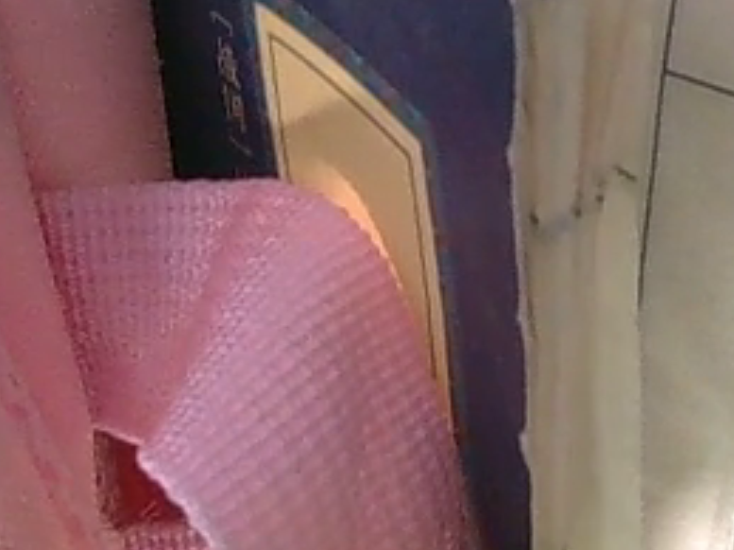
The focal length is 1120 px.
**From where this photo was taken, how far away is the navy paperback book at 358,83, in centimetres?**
Roughly 9.1 cm from the viewpoint.

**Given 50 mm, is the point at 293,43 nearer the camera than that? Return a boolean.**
false

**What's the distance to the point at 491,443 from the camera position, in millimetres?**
The depth is 91 mm.

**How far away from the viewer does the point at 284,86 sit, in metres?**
Somewhere near 0.102 m.

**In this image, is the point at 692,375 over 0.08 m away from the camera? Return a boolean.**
true

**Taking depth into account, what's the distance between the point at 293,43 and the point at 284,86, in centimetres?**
Estimated: 0.5 cm.

